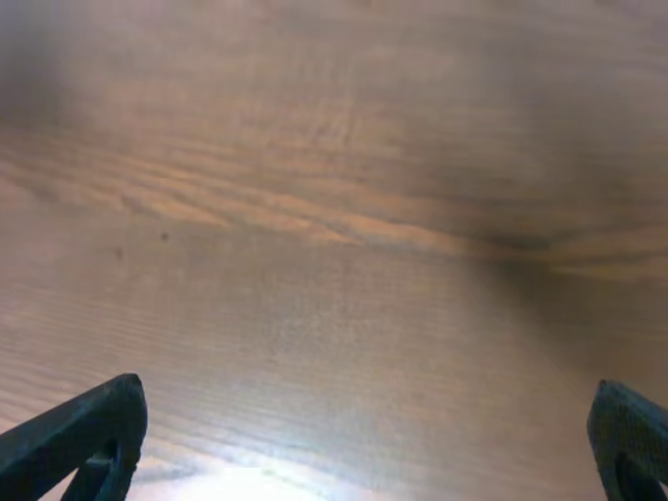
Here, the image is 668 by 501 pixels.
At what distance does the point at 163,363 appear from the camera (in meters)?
0.346

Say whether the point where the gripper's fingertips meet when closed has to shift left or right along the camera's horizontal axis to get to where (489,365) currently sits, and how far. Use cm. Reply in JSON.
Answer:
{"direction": "right", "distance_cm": 10.3}

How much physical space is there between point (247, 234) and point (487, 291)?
0.193 m

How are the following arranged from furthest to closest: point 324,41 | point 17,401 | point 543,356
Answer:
point 324,41
point 17,401
point 543,356

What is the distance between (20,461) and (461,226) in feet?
1.042

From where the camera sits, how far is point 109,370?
13.80 inches

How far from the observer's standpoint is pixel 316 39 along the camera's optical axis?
1.374 feet

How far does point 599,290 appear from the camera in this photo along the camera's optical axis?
0.315m

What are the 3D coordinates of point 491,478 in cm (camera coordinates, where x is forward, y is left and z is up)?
(28.9, -10.4, -15.0)

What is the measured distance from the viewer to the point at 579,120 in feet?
1.174

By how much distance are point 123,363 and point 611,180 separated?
0.402 m

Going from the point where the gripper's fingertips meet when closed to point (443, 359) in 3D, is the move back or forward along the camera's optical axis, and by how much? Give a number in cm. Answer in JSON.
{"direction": "forward", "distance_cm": 22.3}

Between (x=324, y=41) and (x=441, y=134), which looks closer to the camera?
(x=441, y=134)

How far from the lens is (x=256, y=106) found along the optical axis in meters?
0.405

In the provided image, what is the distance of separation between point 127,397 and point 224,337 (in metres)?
0.259

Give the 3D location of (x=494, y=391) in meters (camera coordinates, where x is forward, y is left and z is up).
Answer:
(0.306, -0.112, -0.098)

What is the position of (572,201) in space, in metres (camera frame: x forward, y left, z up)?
(0.339, -0.186, 0.039)

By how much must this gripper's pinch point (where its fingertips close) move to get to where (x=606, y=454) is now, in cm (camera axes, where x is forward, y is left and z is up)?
(-0.9, -4.7, -0.6)

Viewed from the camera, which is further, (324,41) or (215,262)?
(324,41)

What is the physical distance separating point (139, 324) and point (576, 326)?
32.6 cm

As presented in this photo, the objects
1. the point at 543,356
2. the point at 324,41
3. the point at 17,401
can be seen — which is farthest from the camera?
the point at 324,41

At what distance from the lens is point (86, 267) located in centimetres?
38.0

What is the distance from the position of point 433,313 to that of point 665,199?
0.202 m

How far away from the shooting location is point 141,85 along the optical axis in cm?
43.0

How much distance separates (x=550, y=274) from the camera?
32.4 cm

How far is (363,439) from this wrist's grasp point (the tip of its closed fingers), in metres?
0.235
